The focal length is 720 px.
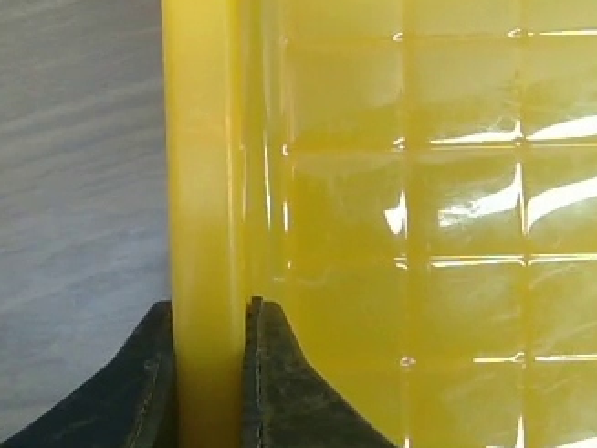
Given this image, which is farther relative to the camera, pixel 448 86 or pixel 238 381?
pixel 448 86

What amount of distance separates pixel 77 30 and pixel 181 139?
0.08 meters

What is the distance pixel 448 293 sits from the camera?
175 mm

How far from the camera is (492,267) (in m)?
0.17

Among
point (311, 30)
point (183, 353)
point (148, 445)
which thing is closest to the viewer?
point (148, 445)

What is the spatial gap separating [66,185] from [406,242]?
0.275ft

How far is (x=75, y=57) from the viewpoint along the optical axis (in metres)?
0.17

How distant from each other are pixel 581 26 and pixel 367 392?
10.0cm

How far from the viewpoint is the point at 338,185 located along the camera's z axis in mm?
173

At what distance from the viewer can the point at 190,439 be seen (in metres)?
0.11

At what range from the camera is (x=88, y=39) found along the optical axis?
17.1 cm

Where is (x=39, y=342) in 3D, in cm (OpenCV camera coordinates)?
(-6.5, 3.0, 17.3)

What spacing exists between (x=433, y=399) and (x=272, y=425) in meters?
0.10

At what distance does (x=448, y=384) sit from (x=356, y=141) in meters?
0.06

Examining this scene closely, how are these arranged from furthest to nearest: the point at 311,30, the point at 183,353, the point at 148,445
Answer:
the point at 311,30, the point at 183,353, the point at 148,445

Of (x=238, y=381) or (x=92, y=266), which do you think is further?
(x=92, y=266)

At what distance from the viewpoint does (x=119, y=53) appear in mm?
172

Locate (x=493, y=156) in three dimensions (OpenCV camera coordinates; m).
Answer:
(0.046, -0.016, 0.174)

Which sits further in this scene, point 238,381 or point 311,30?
point 311,30

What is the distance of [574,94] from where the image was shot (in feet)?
0.57

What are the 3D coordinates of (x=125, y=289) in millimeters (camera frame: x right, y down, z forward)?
(-43, 16, 173)

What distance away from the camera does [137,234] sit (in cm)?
17.3

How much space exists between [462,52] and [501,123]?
0.063 ft
